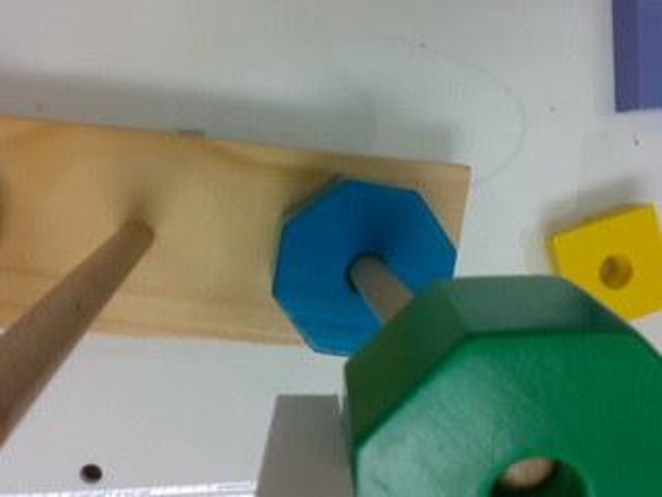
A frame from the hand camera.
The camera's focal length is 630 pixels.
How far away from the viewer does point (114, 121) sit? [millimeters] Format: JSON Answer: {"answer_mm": 288}
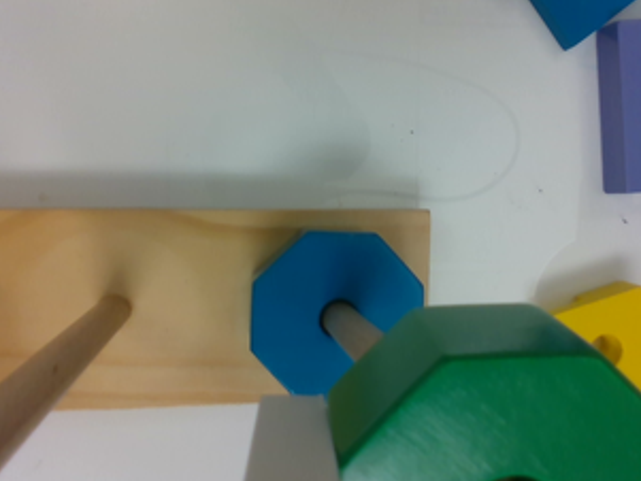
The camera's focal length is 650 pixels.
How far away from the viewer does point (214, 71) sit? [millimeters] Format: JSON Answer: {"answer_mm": 301}
